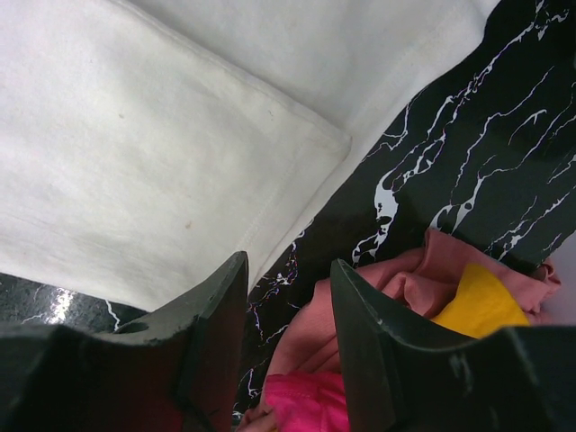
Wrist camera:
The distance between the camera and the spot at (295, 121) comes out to 7 in.
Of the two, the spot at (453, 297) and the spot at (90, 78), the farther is the spot at (453, 297).
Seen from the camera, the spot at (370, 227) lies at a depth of 9 in.
